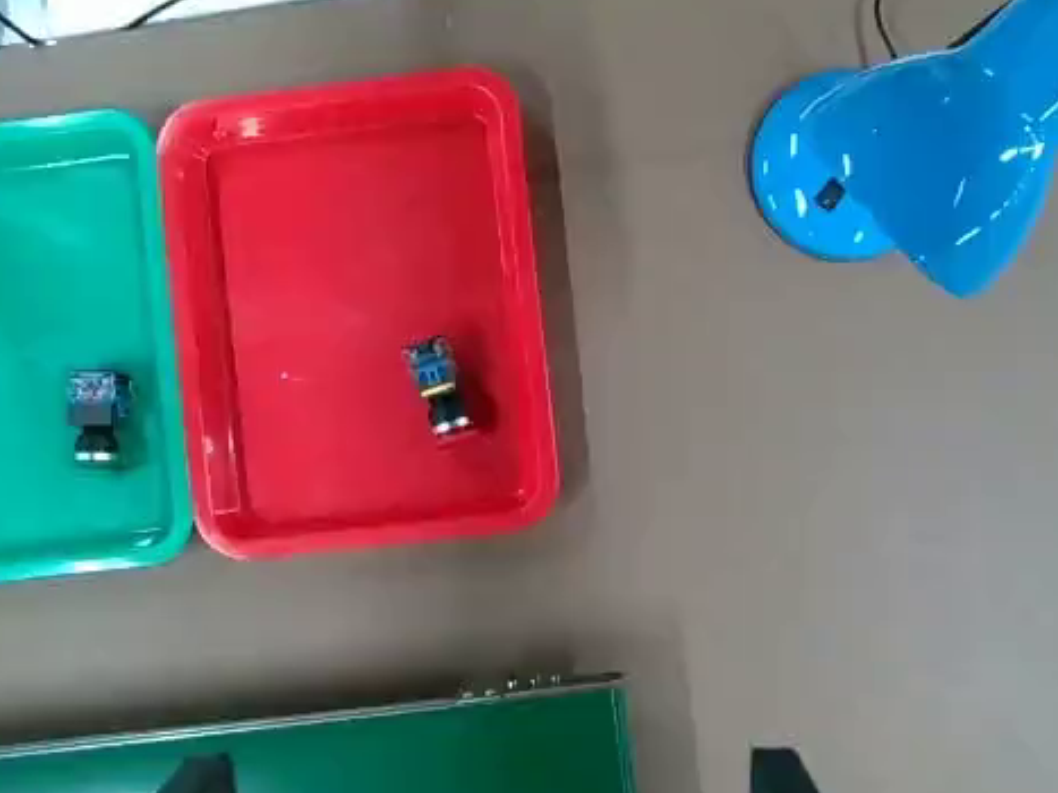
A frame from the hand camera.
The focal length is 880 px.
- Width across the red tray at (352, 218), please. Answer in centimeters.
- 26cm
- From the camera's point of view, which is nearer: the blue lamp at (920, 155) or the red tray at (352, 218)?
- The blue lamp
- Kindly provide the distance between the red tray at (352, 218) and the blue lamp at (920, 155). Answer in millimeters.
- 430mm
